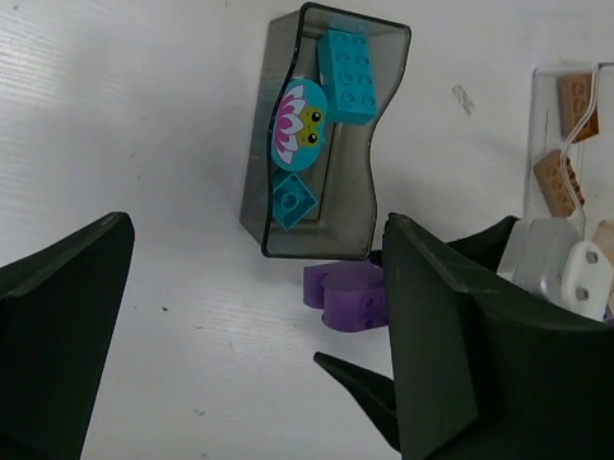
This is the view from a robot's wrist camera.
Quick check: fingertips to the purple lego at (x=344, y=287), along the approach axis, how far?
approximately 8.4 centimetres

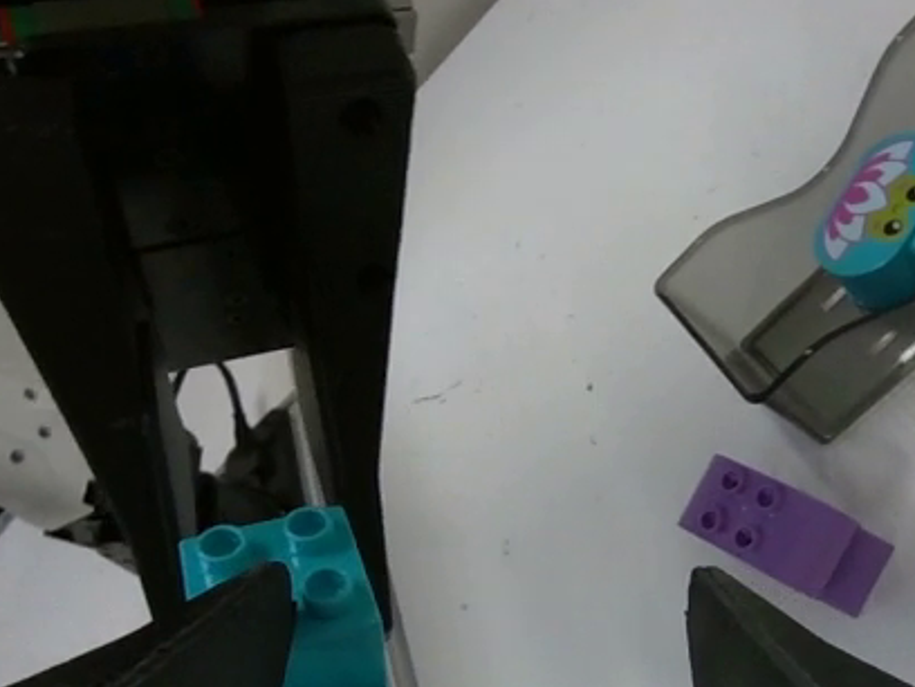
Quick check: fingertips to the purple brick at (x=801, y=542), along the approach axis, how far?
approximately 9.6 centimetres

